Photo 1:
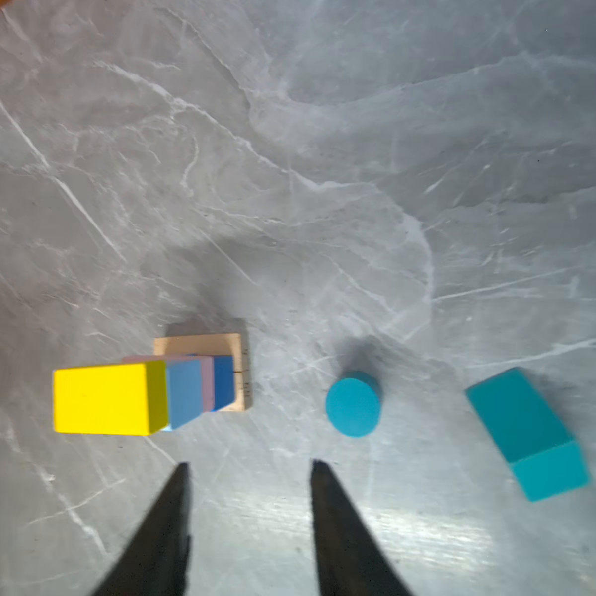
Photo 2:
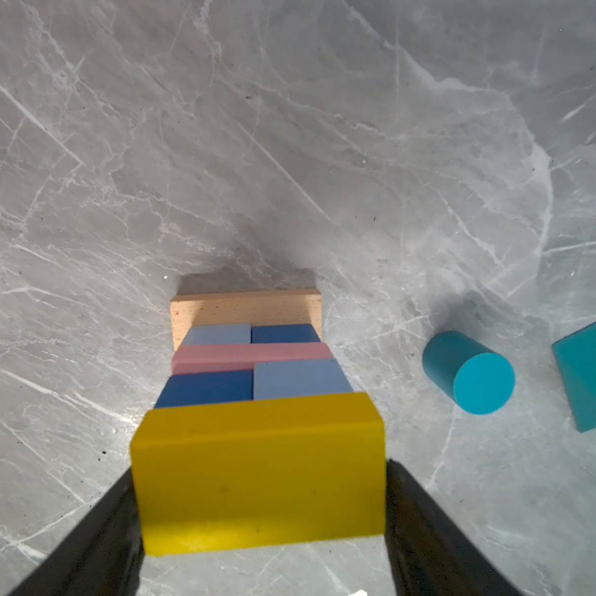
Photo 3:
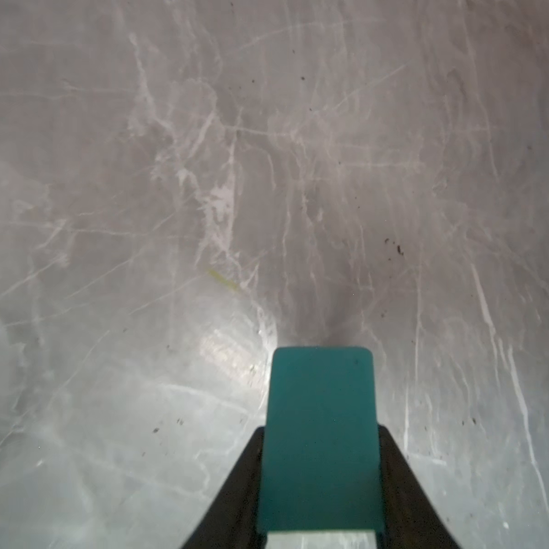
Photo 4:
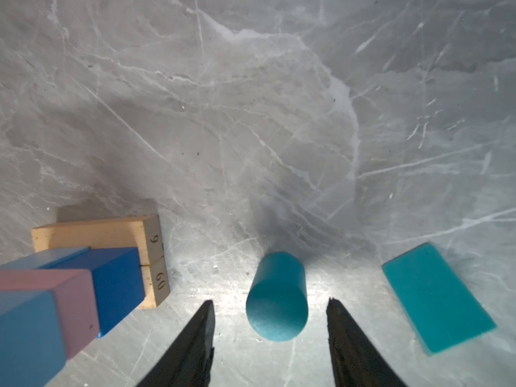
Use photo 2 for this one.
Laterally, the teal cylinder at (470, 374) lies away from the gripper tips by 9.8 cm to the right.
